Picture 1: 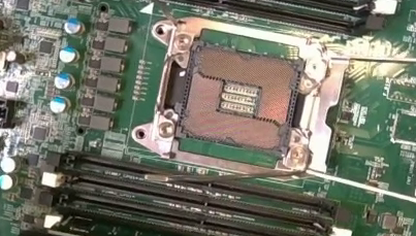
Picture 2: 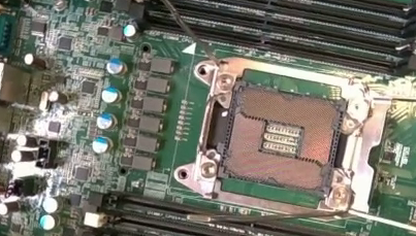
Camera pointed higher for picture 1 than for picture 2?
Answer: no
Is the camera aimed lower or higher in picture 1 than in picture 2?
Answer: lower
